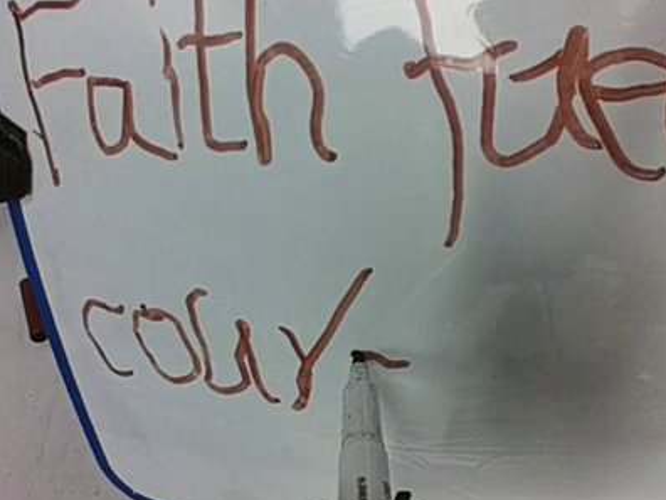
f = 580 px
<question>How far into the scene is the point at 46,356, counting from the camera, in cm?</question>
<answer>Somewhere near 29.6cm.</answer>
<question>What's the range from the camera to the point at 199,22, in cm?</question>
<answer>Looks like 11.7cm.</answer>
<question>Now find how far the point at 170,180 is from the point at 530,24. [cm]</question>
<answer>9.0cm</answer>
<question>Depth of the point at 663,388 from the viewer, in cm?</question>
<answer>Looks like 11.9cm.</answer>
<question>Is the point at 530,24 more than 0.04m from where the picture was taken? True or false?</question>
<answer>true</answer>
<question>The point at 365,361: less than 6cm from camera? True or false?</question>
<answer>false</answer>
